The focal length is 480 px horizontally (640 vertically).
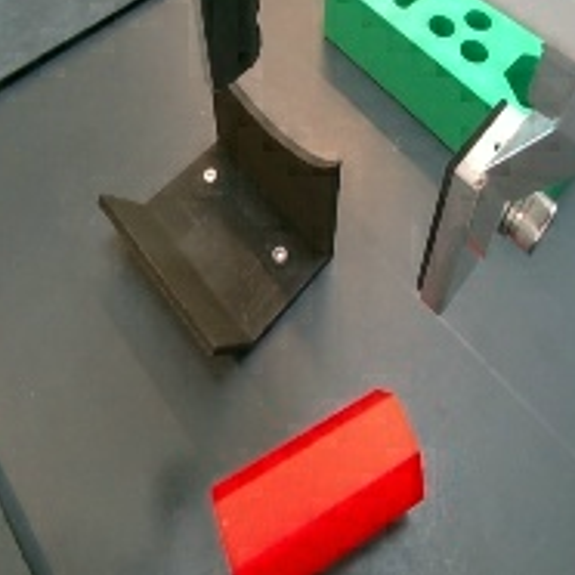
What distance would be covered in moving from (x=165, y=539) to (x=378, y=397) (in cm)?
13.0

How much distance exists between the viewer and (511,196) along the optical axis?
0.340 feet

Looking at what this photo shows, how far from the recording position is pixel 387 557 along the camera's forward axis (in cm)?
26.4

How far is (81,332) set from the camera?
1.054ft

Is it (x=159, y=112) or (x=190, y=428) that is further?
(x=159, y=112)

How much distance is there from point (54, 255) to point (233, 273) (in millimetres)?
130

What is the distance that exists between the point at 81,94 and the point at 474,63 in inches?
12.96

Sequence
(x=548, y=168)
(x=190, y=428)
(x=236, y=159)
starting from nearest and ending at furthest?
(x=548, y=168), (x=190, y=428), (x=236, y=159)

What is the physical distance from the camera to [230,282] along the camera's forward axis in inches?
12.89

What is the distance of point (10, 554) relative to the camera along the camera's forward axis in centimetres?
25.4

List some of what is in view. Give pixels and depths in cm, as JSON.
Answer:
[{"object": "fixture", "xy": [227, 242], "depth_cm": 34.0}, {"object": "green board", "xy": [428, 41], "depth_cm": 36.2}]

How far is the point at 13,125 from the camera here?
39.9 cm

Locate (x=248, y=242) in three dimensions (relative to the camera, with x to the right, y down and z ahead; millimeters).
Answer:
(-27, -24, 340)

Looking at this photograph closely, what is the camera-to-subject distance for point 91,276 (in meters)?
0.34

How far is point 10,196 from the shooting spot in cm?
36.7

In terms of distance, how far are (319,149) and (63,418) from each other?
0.23m

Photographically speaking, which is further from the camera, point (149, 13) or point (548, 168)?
point (149, 13)

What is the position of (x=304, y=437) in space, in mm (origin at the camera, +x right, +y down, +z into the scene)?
(9, 57, 251)
